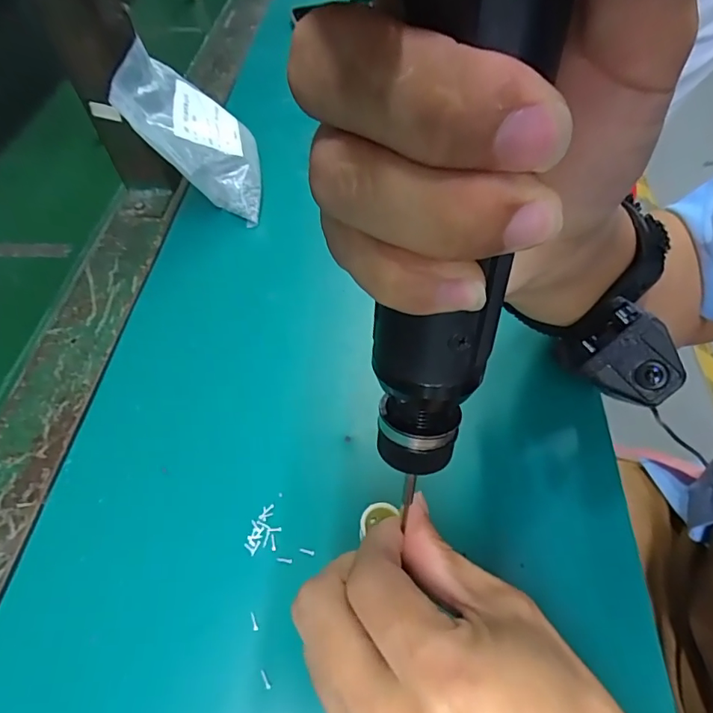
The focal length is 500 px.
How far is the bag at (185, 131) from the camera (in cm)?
38.7
